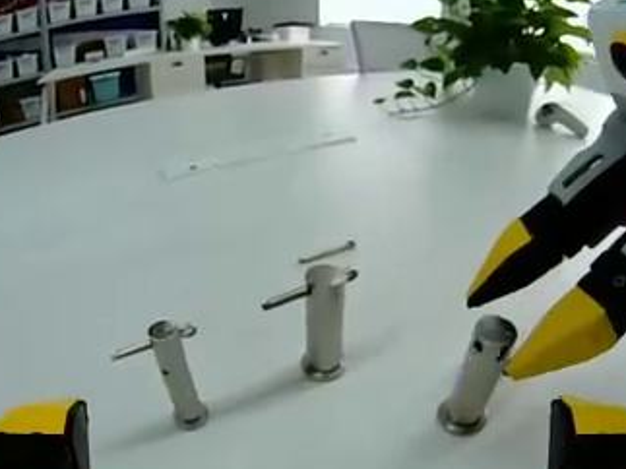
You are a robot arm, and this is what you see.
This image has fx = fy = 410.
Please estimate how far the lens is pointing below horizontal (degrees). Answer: About 30 deg
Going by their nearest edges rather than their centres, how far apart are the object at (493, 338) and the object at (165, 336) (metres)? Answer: About 0.12 m
